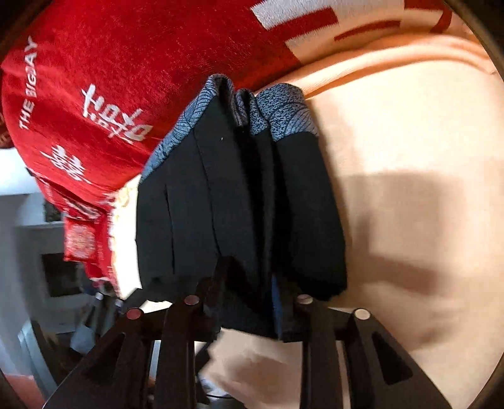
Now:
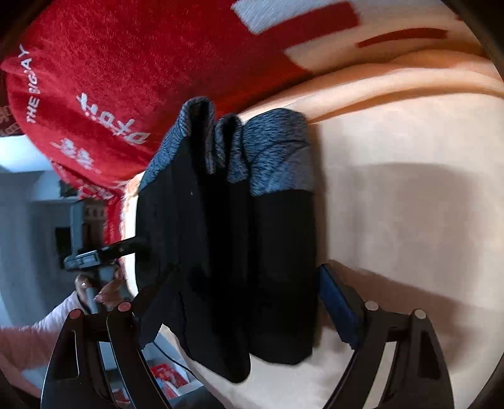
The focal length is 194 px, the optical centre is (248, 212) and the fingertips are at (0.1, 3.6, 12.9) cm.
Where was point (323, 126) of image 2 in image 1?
[316, 99]
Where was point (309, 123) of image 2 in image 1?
[305, 98]
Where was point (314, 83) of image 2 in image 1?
[304, 69]
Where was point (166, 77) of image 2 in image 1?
[186, 62]
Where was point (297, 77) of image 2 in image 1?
[290, 66]
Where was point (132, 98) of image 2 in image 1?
[146, 85]
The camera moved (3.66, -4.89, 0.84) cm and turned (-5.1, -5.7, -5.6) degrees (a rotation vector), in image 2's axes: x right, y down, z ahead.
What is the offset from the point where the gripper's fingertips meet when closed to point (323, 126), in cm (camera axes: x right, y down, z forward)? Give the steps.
In image 1: (316, 99)
Lens distortion: too large to triangulate
Estimated depth ≈ 12.0 cm
Right of the camera ≈ 5.3 cm
Down from the camera ≈ -6.1 cm
From the fingertips = (right, down, depth) − fingertips = (5.3, -6.1, 12.0) − (0.1, 3.6, 12.9) = (5.2, -9.7, -0.9) cm
If I closed now, would that point be between the fingertips? no
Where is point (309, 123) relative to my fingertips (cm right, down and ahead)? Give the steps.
In image 1: (305, 98)
Lens distortion: too large to triangulate
Estimated depth ≈ 12.8 cm
Right of the camera ≈ 4.5 cm
Down from the camera ≈ -6.6 cm
From the fingertips = (right, down, depth) − fingertips = (4.5, -6.6, 12.8) − (0.1, 3.6, 12.9) = (4.4, -10.2, -0.1) cm
If I closed now, would that point be between the fingertips? no
